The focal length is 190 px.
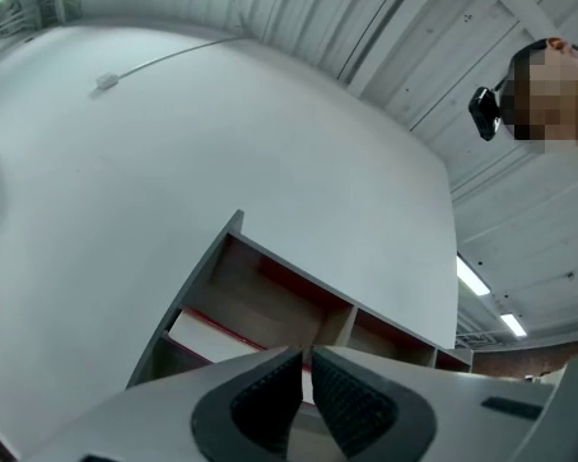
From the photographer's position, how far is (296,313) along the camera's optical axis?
46.3 centimetres

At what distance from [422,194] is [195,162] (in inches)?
44.48

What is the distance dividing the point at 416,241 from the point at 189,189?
3.022ft

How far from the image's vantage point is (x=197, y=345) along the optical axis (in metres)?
0.23

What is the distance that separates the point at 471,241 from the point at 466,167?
95.7 cm

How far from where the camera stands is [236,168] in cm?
63.7

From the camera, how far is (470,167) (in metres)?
1.26

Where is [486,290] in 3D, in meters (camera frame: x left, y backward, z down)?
(-2.294, -1.504, 0.660)

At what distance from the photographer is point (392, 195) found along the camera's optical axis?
84.5 cm

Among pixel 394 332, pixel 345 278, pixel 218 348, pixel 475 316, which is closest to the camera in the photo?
pixel 218 348

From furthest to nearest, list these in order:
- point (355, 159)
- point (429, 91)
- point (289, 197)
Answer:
point (429, 91)
point (355, 159)
point (289, 197)

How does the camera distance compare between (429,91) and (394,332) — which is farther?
(429,91)

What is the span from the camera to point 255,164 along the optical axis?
26.32 inches

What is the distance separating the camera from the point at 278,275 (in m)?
0.43

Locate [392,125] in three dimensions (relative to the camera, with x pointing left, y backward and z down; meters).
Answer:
(-0.774, -1.266, -0.831)

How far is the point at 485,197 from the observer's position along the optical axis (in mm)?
1332

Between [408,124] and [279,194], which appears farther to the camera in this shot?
[408,124]

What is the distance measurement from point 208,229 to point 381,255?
58.8 cm

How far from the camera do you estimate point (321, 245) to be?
1.966ft

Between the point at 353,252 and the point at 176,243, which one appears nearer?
the point at 176,243

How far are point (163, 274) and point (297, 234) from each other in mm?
385

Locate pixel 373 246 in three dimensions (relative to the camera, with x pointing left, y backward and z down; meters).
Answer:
(-0.311, -0.664, 0.054)

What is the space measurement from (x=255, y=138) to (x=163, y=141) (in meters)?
0.34
